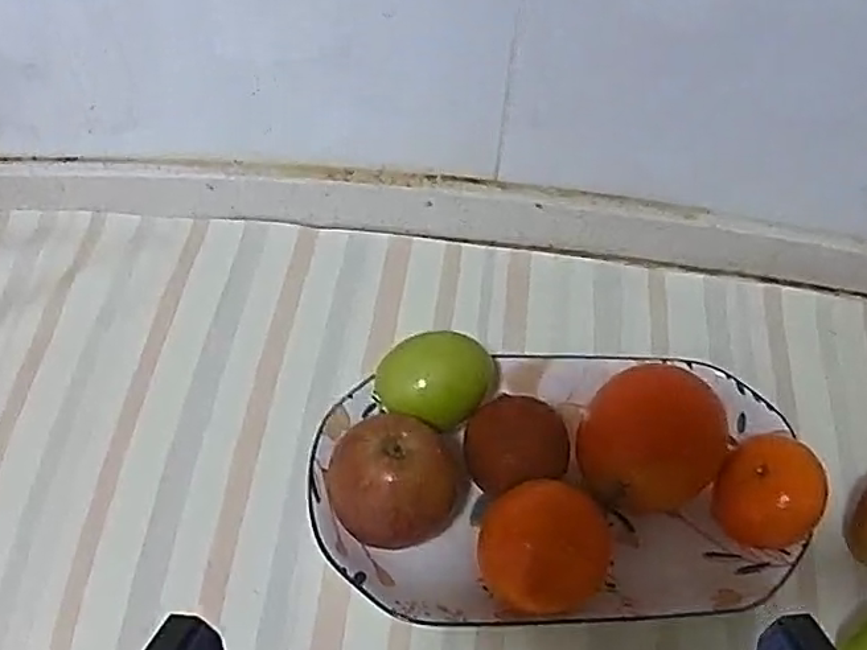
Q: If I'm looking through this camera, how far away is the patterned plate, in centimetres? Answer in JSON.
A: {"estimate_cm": 42.8}
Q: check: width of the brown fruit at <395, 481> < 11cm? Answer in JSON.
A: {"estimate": true}
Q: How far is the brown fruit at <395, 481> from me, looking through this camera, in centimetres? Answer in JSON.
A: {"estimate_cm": 37.5}
